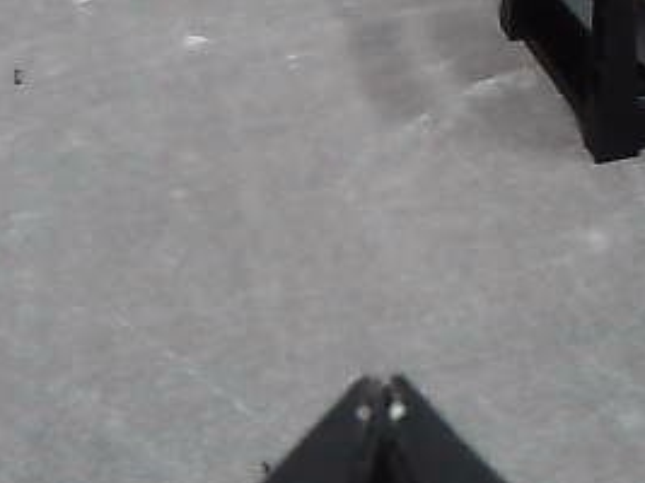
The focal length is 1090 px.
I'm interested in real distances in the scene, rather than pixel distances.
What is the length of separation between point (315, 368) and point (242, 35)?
0.734ft

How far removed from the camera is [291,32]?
48.8 cm

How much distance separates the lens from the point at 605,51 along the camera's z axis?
1.197ft

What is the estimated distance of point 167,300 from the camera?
33.8cm

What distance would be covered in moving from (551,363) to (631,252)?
5.8cm

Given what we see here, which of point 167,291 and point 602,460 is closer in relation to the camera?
point 602,460

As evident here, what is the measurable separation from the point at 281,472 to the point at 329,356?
207mm

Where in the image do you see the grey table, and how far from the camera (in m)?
(25, 240), 0.370 m

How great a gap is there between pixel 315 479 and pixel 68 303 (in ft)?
0.82

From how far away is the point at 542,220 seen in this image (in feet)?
1.17

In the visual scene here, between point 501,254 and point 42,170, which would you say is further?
point 42,170

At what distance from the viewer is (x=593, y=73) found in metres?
0.38

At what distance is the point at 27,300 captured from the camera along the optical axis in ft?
1.12

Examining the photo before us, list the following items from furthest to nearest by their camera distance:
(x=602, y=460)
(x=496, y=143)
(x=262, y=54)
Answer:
(x=262, y=54) → (x=496, y=143) → (x=602, y=460)

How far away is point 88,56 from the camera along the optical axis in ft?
1.57

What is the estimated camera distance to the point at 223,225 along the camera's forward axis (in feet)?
1.21

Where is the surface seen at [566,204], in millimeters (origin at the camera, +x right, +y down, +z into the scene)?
(82, -12, 362)

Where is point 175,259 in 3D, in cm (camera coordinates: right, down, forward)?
(-4.7, 0.6, 35.5)
